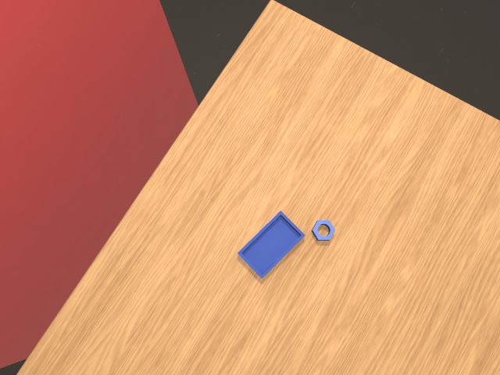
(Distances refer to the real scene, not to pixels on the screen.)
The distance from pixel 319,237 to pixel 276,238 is 5.5 centimetres.
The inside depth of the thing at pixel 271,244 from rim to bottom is 1.1 centimetres.
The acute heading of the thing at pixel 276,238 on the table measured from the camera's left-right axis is 44 deg.
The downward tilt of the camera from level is 78 deg.
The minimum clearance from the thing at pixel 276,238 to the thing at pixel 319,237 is 1.2 centimetres.
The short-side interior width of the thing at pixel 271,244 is 3.7 centimetres.
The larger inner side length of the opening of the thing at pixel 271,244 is 7.1 centimetres.
